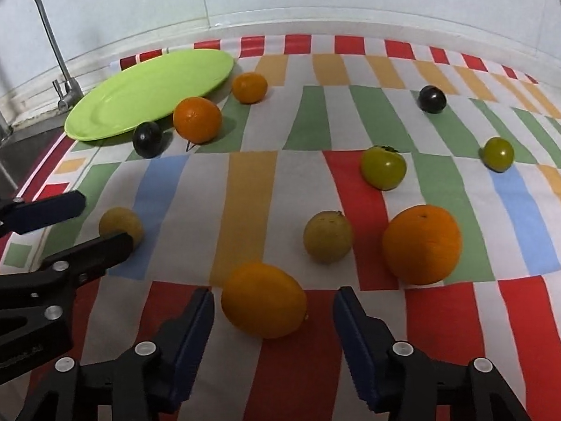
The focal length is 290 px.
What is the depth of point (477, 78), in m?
0.292
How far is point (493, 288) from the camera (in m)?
0.122
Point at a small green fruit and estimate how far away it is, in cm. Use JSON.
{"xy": [498, 154], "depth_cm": 16.7}
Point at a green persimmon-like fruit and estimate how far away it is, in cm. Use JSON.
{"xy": [384, 167], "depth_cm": 16.2}
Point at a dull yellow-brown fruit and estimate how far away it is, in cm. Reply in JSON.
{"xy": [328, 237], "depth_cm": 13.3}
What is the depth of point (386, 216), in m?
0.161
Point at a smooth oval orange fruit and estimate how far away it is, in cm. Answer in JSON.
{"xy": [265, 300], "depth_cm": 11.1}
